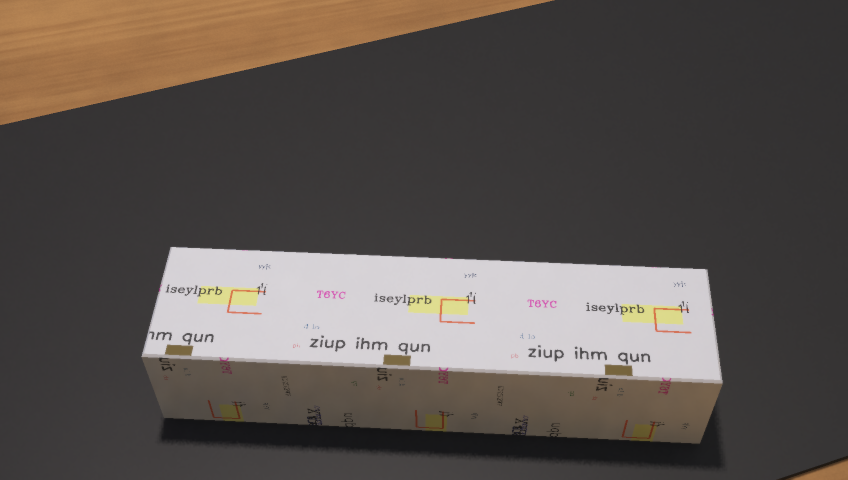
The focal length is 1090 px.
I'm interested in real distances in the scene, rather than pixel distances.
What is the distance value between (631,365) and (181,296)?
0.151m

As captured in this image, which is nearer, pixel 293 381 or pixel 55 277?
pixel 293 381

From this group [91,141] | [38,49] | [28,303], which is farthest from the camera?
[38,49]

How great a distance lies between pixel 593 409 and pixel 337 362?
87 mm

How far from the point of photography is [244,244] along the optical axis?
17.12 inches

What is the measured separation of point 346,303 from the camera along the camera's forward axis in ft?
1.202

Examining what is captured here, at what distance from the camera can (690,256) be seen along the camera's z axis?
43.0 cm

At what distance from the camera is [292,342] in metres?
0.356

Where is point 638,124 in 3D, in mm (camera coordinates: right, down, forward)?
(94, -50, 477)

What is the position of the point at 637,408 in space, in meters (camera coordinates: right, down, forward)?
(0.070, 0.056, 0.361)

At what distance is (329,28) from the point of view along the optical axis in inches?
20.59

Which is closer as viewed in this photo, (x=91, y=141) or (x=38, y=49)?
(x=91, y=141)

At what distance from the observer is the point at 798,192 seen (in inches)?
17.74

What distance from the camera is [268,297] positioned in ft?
1.208

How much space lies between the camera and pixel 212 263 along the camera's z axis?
1.239ft

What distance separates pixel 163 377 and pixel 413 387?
0.083m

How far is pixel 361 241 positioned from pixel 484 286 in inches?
3.18
